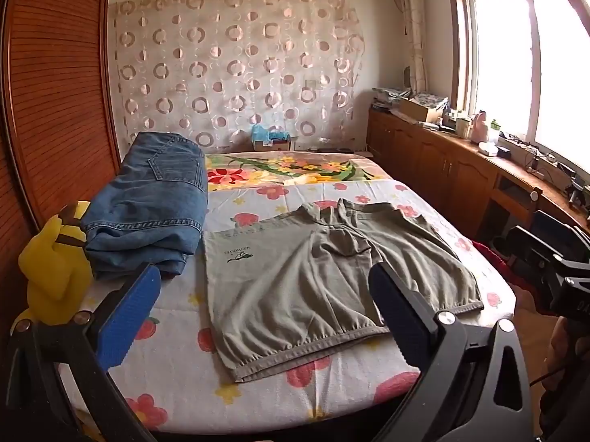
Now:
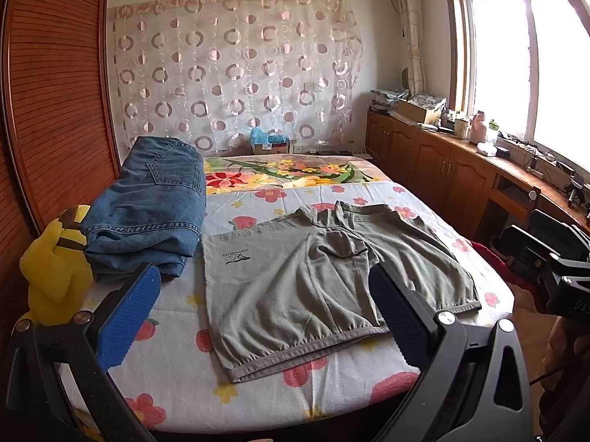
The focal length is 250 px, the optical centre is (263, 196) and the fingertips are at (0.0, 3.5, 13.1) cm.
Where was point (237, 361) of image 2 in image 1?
[239, 361]
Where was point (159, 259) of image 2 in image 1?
[160, 256]
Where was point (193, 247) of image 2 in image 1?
[195, 244]
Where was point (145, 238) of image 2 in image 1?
[146, 235]
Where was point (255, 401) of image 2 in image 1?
[259, 401]
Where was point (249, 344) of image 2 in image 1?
[252, 344]
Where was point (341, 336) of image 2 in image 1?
[344, 335]
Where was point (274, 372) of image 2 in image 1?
[277, 372]
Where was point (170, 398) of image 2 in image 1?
[172, 398]
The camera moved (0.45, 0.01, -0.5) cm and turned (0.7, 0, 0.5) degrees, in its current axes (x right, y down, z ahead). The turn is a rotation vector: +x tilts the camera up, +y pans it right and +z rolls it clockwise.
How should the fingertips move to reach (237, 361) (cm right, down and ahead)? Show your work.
In image 1: (239, 361)
Lens distortion: too large to triangulate
Depth by eye ≈ 22.1 cm
Right of the camera ≈ -2.8 cm
Down from the camera ≈ 17.5 cm
Offset = (right, down, depth) − fingertips = (-2.8, 17.5, 22.1) − (0.0, 3.5, 13.1) = (-2.8, 14.0, 9.0) cm
Is that point where the fingertips would close? no
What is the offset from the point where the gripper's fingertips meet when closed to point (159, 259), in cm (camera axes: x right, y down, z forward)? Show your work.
In image 1: (160, 256)
Lens distortion: small
Corrected for the turn = (160, 256) rotated by (-0.7, 0, -0.5) degrees = (160, 260)
Disparity in x = 160 − 159 = 1 px, too small to triangulate
Depth by eye ≈ 29.6 cm
Right of the camera ≈ -13.5 cm
Down from the camera ≈ 8.2 cm
Offset = (right, down, depth) − fingertips = (-13.5, 8.2, 29.6) − (0.0, 3.5, 13.1) = (-13.5, 4.7, 16.5) cm
Is that point where the fingertips would close? no
